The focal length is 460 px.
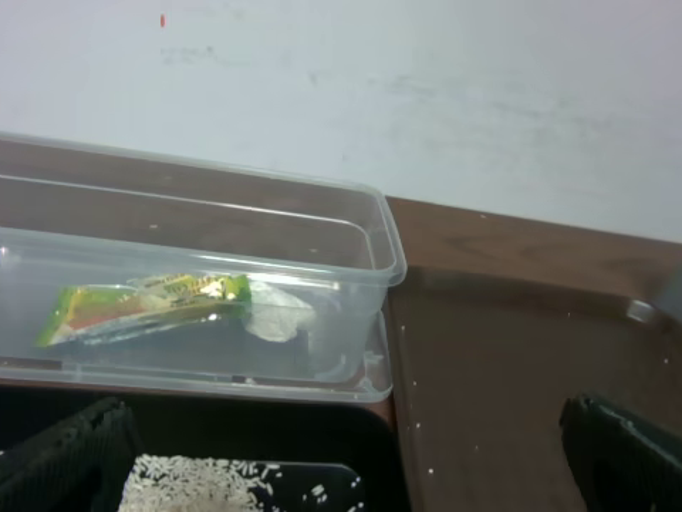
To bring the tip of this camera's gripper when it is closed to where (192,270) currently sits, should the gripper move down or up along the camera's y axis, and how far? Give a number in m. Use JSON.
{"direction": "up", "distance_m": 0.026}

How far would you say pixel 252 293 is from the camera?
0.893 ft

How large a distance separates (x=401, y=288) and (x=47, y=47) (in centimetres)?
48.4

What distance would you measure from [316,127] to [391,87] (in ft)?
0.34

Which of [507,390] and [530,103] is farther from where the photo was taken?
[530,103]

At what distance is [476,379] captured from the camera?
0.35 metres

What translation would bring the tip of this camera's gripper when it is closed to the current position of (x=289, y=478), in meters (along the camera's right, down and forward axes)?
(-0.029, 0.089, 0.158)

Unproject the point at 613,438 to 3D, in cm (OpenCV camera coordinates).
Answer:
(4.7, 3.1, 7.8)

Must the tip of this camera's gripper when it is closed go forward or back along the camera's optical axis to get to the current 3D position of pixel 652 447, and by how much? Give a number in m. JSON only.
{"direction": "back", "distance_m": 0.027}

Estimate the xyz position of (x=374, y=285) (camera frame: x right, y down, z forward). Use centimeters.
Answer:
(1.9, 1.6, 26.1)

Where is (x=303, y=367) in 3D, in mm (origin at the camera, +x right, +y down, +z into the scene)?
(-25, 75, 311)

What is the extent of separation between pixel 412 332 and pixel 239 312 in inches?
6.21

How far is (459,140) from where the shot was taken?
58.3 centimetres

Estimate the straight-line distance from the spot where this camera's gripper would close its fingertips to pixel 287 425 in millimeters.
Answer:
176

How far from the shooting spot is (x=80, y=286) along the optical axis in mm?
261

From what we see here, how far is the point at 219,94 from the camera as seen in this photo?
554mm

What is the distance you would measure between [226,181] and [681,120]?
1.859ft

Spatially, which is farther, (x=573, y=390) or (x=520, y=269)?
(x=520, y=269)

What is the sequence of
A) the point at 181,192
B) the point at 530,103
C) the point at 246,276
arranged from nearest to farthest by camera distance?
the point at 246,276, the point at 181,192, the point at 530,103

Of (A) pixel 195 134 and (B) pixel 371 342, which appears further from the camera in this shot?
(A) pixel 195 134

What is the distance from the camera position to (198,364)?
302mm

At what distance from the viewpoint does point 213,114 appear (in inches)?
22.25

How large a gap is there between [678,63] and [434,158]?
304mm

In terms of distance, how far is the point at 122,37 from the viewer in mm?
521

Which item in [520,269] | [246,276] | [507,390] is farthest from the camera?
[520,269]

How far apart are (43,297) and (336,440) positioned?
187mm

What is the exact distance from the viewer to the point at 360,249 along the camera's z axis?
0.37m
